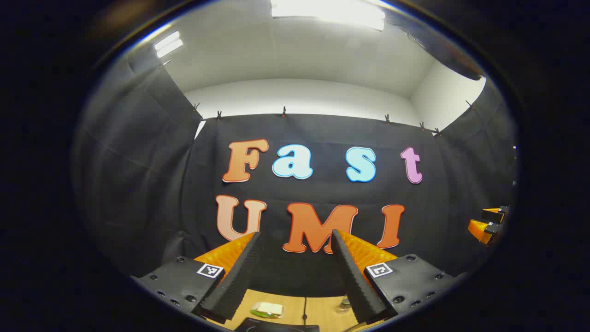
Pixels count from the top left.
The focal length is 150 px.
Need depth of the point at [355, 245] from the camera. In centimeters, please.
Roughly 11.8 centimeters.
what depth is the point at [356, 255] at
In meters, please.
The depth is 0.099 meters.
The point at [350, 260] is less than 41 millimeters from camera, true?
no
